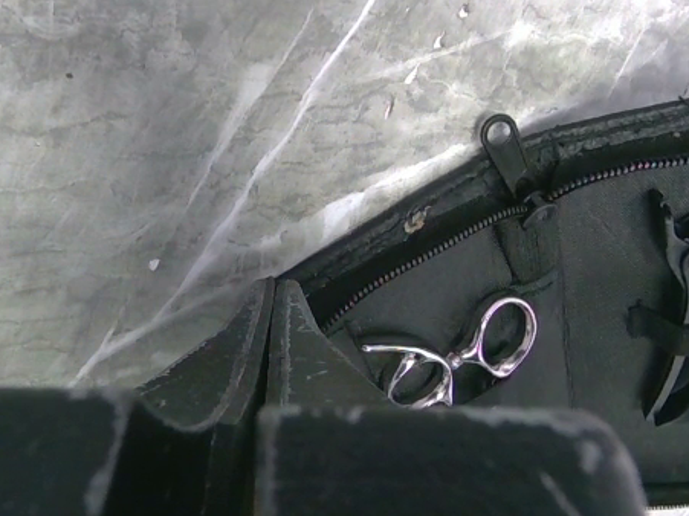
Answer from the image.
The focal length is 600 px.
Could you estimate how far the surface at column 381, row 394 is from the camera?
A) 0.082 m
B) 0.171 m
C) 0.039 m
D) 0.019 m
A
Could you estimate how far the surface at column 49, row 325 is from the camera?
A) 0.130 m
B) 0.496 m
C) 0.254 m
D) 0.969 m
A
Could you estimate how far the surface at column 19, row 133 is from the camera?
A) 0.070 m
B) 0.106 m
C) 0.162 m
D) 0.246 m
B
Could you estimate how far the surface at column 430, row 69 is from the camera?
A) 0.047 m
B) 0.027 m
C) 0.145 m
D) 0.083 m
C
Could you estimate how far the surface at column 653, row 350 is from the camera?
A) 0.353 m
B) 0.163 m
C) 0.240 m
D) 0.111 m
C
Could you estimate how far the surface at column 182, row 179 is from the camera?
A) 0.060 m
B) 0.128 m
B
